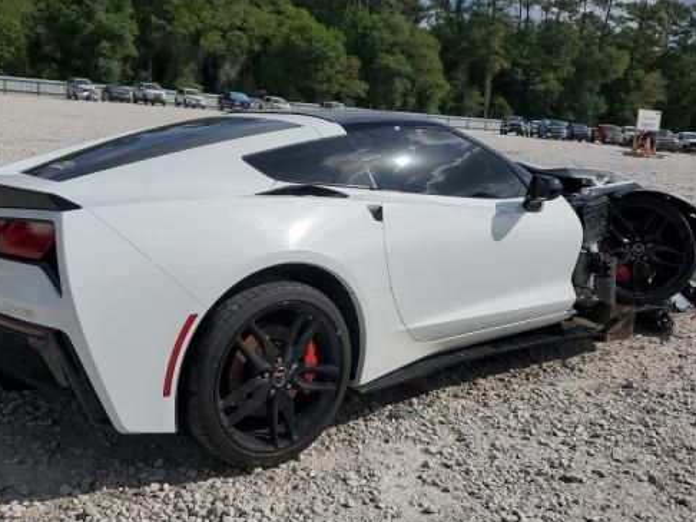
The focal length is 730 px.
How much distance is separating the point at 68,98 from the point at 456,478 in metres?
57.8

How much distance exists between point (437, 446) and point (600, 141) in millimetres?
54086

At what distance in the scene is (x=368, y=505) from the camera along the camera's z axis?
9.23 feet

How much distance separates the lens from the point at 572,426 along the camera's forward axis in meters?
3.61

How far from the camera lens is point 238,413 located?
282 centimetres

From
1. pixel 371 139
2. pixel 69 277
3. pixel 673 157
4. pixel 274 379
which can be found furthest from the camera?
pixel 673 157

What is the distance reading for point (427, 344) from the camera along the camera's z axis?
3523mm

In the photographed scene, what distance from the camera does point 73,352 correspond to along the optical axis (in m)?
2.50

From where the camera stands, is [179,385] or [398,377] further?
[398,377]

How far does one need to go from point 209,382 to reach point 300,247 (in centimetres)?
63

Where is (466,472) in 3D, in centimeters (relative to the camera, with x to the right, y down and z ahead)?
(50, 90, 311)

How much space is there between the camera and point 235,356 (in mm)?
2845

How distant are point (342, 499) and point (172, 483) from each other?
679 mm

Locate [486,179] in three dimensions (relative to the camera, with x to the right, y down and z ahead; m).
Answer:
(0.73, -0.42, 3.89)

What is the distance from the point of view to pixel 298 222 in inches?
116

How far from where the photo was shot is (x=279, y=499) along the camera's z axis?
2.80m

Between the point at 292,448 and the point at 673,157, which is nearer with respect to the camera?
the point at 292,448

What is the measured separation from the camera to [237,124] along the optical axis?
3.62m

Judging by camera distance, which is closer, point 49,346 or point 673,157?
point 49,346

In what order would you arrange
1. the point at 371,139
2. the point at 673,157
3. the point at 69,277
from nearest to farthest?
the point at 69,277
the point at 371,139
the point at 673,157

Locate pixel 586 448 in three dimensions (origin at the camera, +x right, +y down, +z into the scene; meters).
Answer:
(1.10, 0.87, 3.39)

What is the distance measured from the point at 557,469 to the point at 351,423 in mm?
957

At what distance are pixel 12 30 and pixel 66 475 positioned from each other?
76875mm
